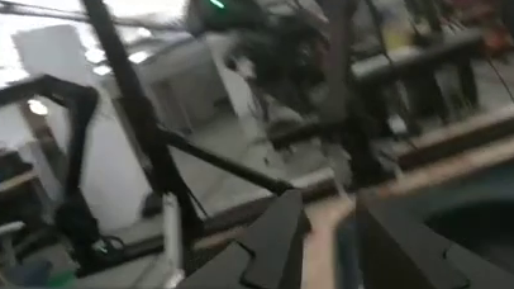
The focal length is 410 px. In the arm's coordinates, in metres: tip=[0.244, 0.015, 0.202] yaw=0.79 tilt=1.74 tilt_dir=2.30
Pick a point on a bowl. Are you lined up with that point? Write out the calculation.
Bowl: at (490, 238)
Spot straight below the gripper: below the image
Error right in the image ≈ 0.124 m
Error up in the image ≈ 0.237 m
Image right, in the arm's axes = (cos(yaw), sin(yaw)) = (cos(0.79), sin(0.79)) = (0.704, 0.710)
Image up, in the arm's axes = (-sin(yaw), cos(yaw)) = (-0.710, 0.704)
Move = error right · image right + error up · image up = 0.124 · (0.704, 0.710) + 0.237 · (-0.710, 0.704) = (-0.081, 0.255) m
New position = tip + move = (0.244, 0.015) + (-0.081, 0.255) = (0.163, 0.270) m
Distance to move = √((-0.081)² + 0.255²) = 0.268 m
Lined up (within 0.02 m)? 0.268 ≥ 0.02, so no
